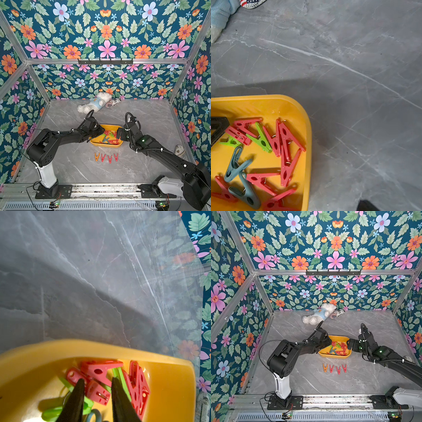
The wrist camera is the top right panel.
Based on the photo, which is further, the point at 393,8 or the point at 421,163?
the point at 393,8

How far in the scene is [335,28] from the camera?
1.004 feet

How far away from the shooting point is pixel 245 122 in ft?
0.856

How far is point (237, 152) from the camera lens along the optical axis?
256 mm

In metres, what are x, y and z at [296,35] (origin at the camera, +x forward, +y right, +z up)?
(0.315, -0.040, 0.123)

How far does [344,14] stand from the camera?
1.019 feet

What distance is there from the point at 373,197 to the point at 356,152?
0.175ft

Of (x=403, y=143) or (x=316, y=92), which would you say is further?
(x=316, y=92)

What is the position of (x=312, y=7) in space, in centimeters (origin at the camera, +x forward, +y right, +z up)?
(32.7, -1.1, 17.1)

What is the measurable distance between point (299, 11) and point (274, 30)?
0.057 m

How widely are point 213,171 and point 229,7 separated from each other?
0.319 m

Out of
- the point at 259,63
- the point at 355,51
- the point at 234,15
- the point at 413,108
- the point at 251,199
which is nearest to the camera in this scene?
the point at 251,199

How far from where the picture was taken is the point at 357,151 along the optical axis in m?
0.240

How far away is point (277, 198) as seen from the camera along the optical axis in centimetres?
21.8

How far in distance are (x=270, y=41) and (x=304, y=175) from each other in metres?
0.255

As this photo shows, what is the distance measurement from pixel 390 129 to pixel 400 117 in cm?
1.9

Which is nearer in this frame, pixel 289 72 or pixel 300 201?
pixel 300 201

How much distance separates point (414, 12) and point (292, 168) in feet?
0.910

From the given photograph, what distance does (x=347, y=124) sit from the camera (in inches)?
9.96

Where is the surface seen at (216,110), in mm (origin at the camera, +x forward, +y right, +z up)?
(243, -169, -7)

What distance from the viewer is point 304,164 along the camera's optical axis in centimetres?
23.9

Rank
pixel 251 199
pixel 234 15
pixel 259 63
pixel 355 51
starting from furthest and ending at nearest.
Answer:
pixel 234 15
pixel 259 63
pixel 355 51
pixel 251 199

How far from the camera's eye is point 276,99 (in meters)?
0.209
